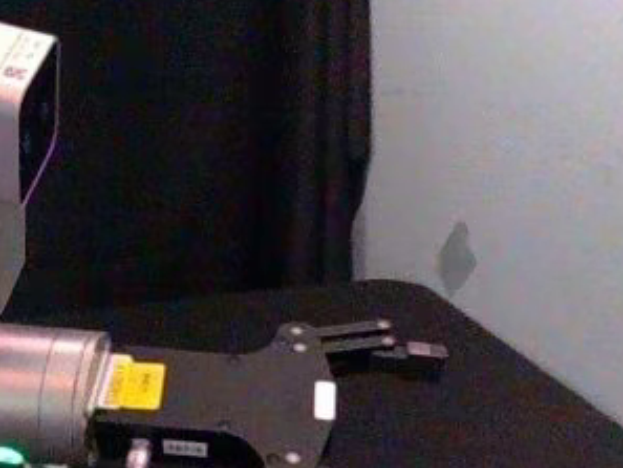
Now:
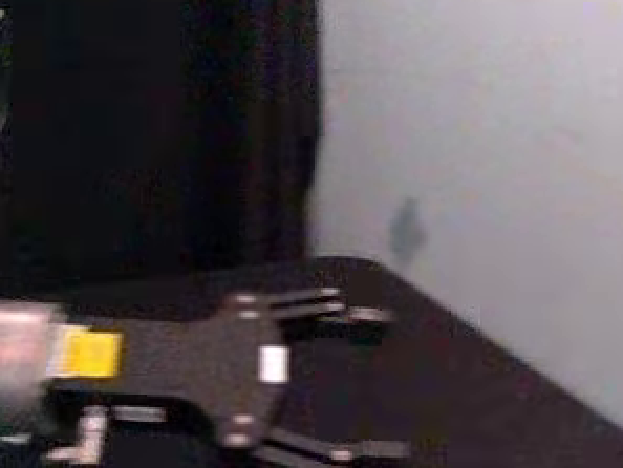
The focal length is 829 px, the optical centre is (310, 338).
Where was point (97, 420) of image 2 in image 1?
[141, 454]
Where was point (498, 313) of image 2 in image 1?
[551, 342]
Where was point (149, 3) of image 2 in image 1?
[201, 22]
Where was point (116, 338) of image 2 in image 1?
[162, 369]
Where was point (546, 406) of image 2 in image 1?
[601, 440]
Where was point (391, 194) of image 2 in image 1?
[441, 216]
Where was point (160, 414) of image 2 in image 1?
[206, 449]
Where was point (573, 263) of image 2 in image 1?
out of view
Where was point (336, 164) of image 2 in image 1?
[385, 185]
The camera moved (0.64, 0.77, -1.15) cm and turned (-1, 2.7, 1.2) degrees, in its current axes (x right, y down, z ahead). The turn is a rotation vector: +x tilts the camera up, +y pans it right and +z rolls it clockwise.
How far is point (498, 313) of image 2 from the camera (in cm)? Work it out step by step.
Same point in image 1: (551, 342)
Lens distortion: small
Without the rotation = (551, 342) rotated by (1, -2.7, -1.2) degrees = (509, 323)
Disparity in x = 509 − 498 = 11 px
Pixels from centre = 509 − 310 = 199 px
Depth = (focal length × move right − pixels from centre × move ahead) ÷ disparity = (829 × 0.64 − 199 × (-1.15)) ÷ 11 = (530.56 − (-228.85)) ÷ 11 = 759.41 ÷ 11 = 69.0 cm
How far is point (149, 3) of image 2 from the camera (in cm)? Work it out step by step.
Same point in image 1: (201, 22)
Lens distortion: small
Without the rotation = (201, 22) rotated by (1, -2.7, -1.2) degrees = (153, 6)
Disparity in x = 153 − 149 = 4 px, too small to triangulate
Depth by eye ≈ 85.3 cm
